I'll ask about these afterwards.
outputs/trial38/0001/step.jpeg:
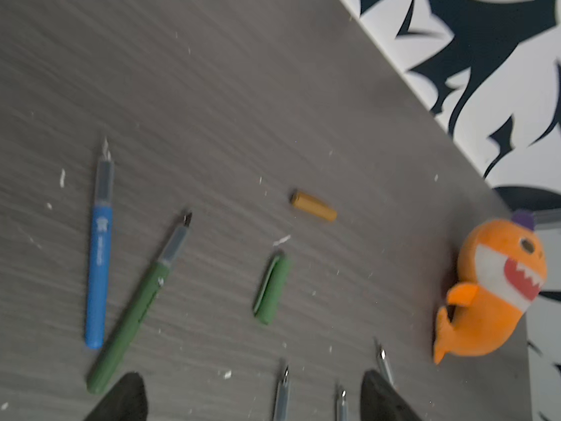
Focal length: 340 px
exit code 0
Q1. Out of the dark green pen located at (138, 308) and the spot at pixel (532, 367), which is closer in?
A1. the dark green pen located at (138, 308)

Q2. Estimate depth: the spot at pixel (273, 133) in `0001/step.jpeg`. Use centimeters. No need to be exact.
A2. about 33 cm

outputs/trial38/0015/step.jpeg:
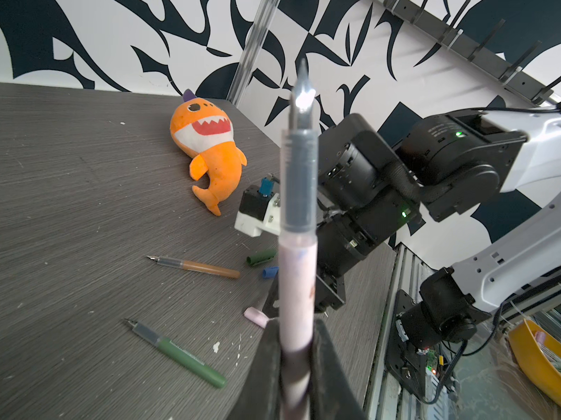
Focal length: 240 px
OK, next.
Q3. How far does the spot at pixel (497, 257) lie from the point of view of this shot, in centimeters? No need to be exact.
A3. about 32 cm

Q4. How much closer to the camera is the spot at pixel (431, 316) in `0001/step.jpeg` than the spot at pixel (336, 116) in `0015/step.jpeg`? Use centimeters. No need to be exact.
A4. 21 cm

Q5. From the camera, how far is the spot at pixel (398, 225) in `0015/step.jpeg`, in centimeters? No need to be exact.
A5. about 23 cm

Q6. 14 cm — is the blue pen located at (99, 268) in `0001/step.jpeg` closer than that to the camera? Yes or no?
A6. no

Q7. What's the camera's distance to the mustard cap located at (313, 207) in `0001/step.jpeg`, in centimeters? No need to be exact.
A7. about 34 cm

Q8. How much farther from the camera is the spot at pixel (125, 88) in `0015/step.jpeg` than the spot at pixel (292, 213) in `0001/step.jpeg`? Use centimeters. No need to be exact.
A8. 24 cm

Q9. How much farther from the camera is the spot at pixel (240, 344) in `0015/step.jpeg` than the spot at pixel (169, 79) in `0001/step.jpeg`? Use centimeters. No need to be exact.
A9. 4 cm

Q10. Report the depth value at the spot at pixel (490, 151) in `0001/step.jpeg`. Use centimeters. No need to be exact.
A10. about 71 cm

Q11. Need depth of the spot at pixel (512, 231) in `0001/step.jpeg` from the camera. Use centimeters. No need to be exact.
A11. about 51 cm

